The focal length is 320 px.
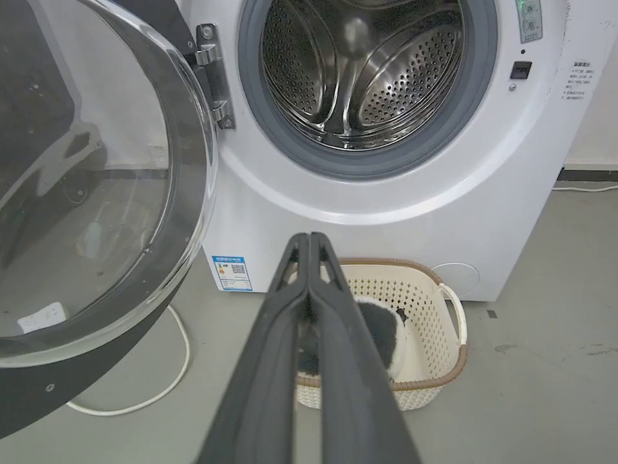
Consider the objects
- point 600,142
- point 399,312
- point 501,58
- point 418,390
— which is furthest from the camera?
point 600,142

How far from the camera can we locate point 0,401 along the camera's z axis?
0.903 ft

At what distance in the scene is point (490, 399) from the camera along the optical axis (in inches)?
20.96

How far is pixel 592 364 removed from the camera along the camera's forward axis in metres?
0.56

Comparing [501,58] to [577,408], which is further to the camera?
[577,408]

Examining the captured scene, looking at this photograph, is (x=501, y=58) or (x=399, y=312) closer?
(x=501, y=58)

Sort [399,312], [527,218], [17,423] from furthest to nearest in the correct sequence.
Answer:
[399,312] → [527,218] → [17,423]

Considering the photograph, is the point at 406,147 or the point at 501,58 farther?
the point at 406,147

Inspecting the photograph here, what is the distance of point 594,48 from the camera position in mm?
340

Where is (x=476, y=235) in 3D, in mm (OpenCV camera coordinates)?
(290, 6, 535)

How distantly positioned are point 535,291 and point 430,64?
1.871 ft

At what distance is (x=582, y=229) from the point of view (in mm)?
830

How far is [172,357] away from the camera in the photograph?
2.085ft

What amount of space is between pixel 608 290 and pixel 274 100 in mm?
837

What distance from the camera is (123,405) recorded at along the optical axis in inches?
22.53

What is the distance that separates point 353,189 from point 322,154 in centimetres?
7.8

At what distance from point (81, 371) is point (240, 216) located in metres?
0.32

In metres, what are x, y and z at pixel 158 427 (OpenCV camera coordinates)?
(-0.257, 0.334, 0.539)

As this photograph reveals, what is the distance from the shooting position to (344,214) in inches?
21.88

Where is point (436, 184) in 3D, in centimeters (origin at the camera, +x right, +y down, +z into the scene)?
(20.6, -7.7, 50.0)

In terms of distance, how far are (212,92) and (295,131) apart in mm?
132

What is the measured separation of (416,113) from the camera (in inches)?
18.01

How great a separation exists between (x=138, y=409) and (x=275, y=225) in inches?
16.11
